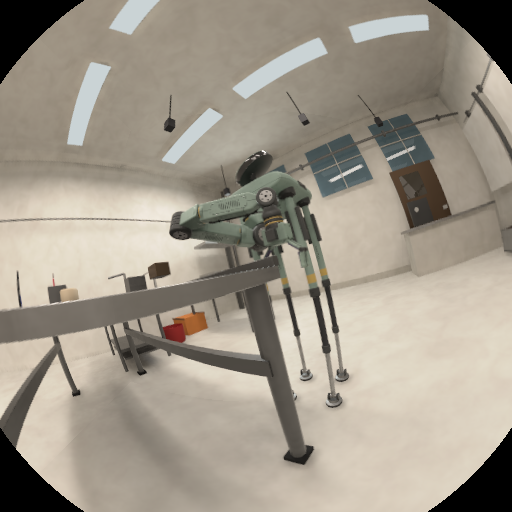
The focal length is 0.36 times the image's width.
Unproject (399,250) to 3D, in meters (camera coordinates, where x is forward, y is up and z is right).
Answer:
(3.398, 0.127, 3.313)

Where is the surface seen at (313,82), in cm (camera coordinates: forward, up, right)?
(238.5, 340.5, 112.9)

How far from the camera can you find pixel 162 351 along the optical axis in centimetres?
236.3

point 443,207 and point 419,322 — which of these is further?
point 443,207

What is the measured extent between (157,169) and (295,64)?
13.308 feet

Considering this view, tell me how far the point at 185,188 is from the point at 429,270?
6.345 meters

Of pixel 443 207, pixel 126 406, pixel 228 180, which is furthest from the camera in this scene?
pixel 228 180

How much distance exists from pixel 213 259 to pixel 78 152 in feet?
15.135

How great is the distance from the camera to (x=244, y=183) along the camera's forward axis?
3.178 ft

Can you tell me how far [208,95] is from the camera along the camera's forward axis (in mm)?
2402

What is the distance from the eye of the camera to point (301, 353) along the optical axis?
3.731 feet

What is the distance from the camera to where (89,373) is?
54.78 inches

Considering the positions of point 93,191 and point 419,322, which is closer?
point 419,322

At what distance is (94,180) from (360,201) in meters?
6.262

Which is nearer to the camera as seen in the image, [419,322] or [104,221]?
[419,322]

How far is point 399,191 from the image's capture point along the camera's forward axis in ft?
10.340

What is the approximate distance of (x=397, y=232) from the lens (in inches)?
133.90

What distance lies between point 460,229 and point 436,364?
125.04 inches

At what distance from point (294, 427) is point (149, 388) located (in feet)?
4.980

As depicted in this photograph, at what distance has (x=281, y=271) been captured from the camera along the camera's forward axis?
1190mm

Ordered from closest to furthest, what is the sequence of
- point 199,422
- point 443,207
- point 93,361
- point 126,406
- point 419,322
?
point 199,422, point 126,406, point 419,322, point 93,361, point 443,207

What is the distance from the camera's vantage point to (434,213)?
105.62 inches

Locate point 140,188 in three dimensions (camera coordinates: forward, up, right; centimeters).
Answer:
(380.9, 168.6, -288.6)
